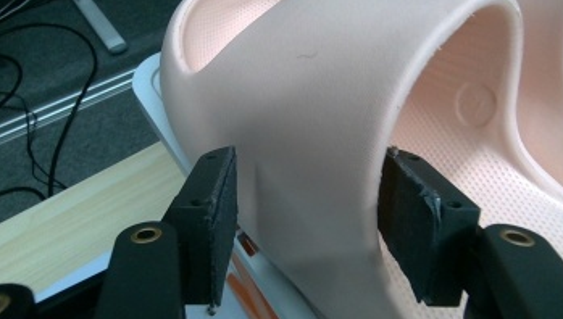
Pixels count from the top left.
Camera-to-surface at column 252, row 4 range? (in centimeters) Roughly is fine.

Relative to the camera, the surface at column 252, row 4 sits at a depth of 17 cm.

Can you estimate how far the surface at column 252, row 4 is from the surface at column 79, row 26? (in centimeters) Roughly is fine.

Between the surface at column 79, row 26 and the surface at column 252, row 4, the distance is 156 cm.

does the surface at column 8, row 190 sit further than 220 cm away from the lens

nope

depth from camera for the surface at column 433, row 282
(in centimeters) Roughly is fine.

From where the picture was taken, the surface at column 433, row 282 is about 7 cm away.

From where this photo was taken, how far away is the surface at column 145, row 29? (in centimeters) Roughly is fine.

The depth of the surface at column 145, row 29 is 143 cm.

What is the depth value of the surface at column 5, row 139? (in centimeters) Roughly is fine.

The estimated depth of the surface at column 5, row 139 from the camera is 113 cm.

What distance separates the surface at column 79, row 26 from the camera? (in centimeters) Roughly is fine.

The surface at column 79, row 26 sits 141 cm from the camera.

